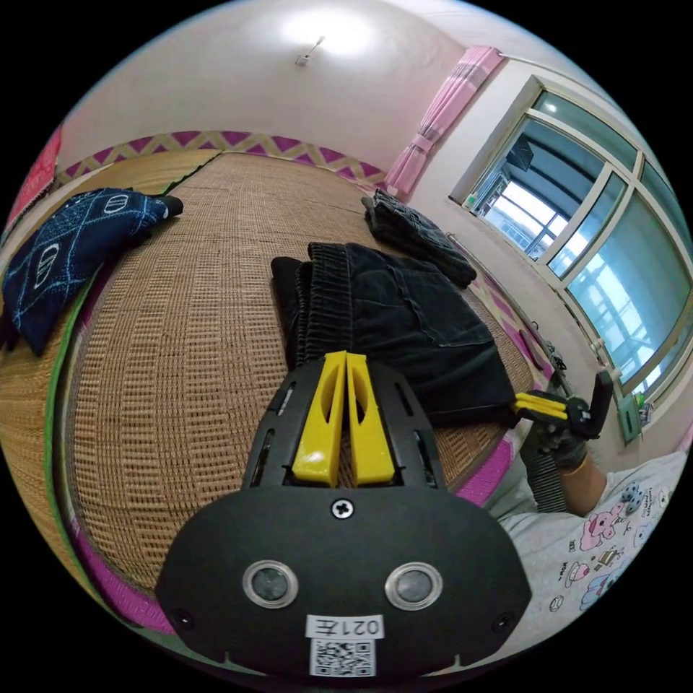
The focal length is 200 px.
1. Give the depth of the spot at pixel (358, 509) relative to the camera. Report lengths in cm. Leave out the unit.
4.6
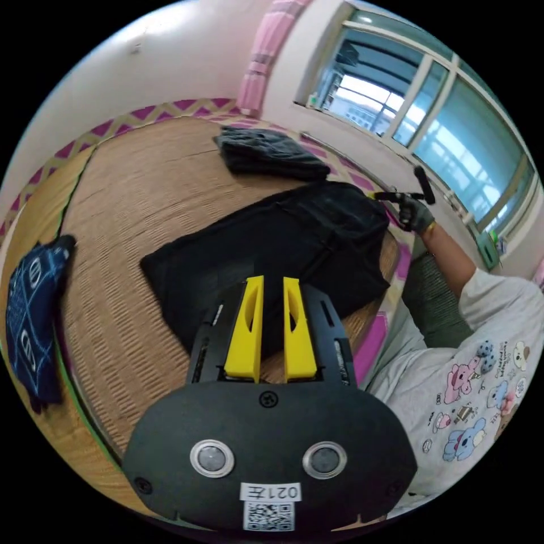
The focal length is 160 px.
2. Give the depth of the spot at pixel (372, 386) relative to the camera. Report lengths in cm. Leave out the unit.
32.4
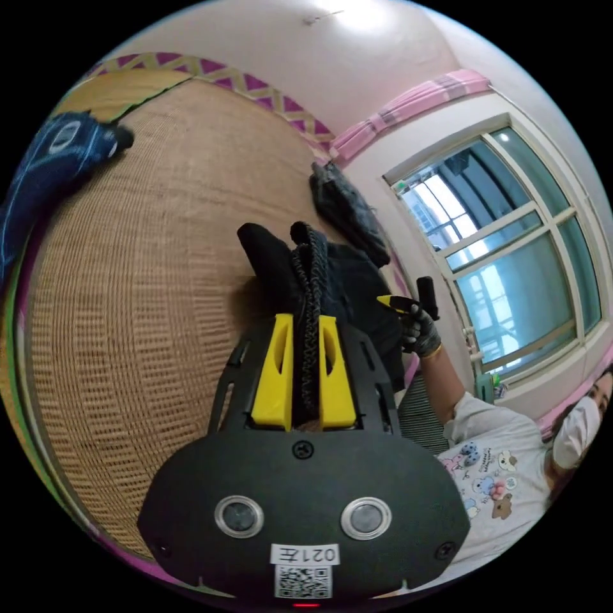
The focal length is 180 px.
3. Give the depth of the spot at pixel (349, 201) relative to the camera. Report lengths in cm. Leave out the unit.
42.4
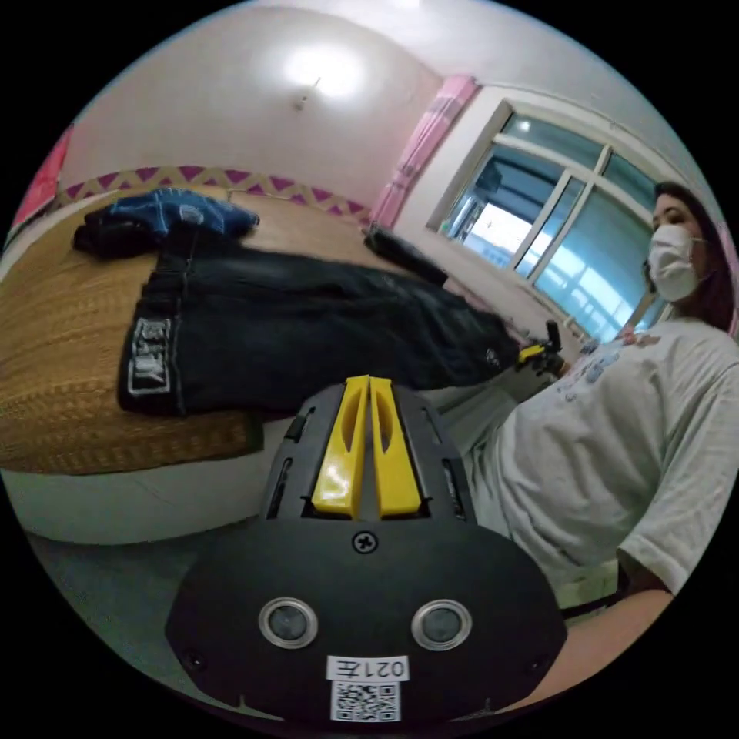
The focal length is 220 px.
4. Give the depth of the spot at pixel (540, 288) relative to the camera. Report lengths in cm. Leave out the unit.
122.2
